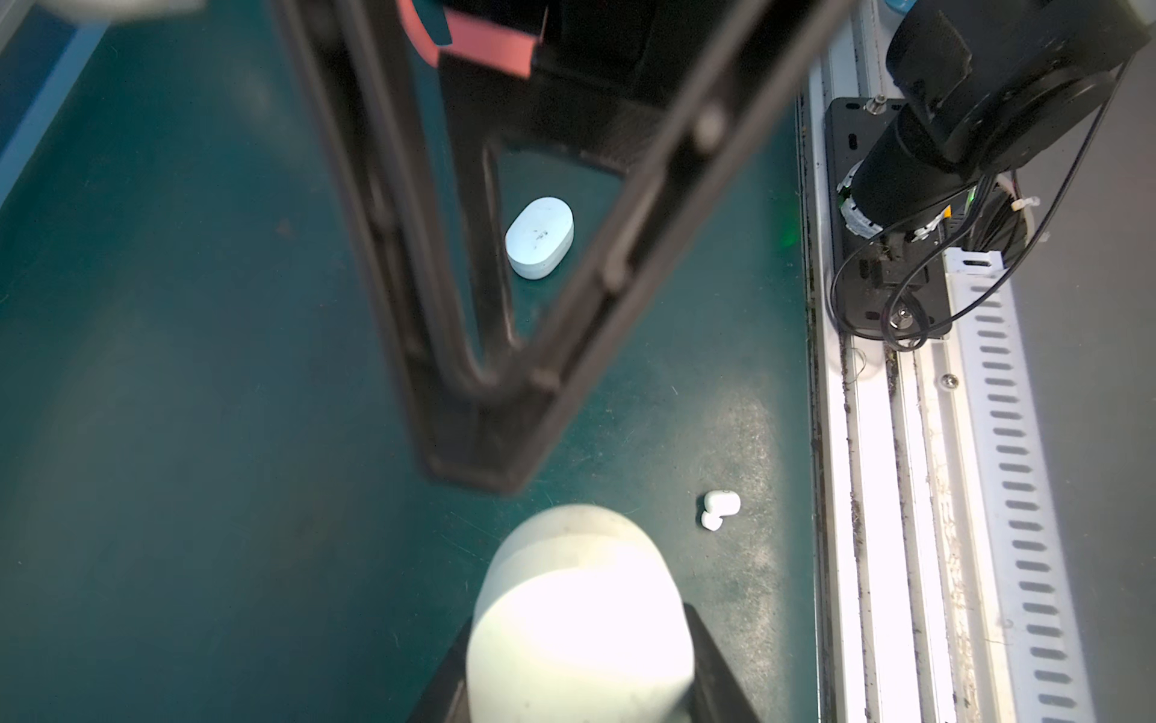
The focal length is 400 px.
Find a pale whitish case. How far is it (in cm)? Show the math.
Pixel: (541, 237)
Opposite edges: (515, 219), (564, 255)
Size in the image = √((564 - 515)² + (255 - 219)²) = 61 px
True size ≈ 4.6 cm
Distance from the camera = focal length × true size / size in the image = 400 × 4.6 / 61 = 30.2 cm
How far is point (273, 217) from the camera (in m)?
0.346
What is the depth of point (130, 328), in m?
0.323
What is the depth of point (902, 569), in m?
0.246
